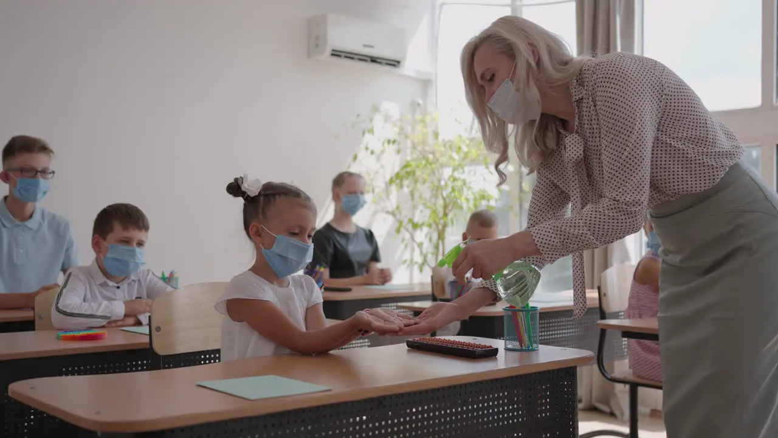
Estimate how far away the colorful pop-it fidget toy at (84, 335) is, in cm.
256.8
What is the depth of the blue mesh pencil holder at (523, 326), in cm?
196.9
